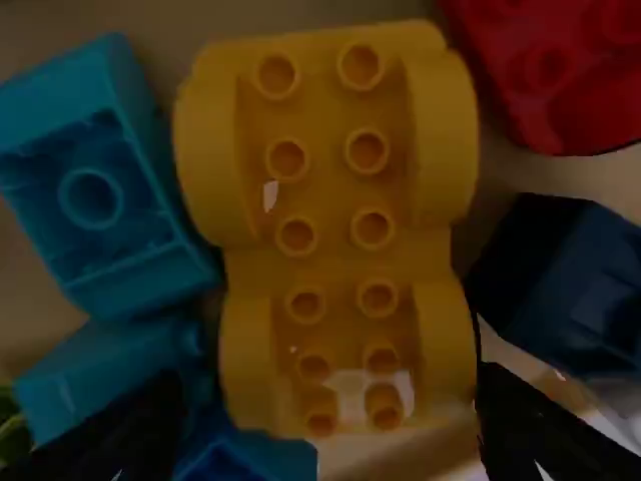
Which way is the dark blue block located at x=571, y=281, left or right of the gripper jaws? right
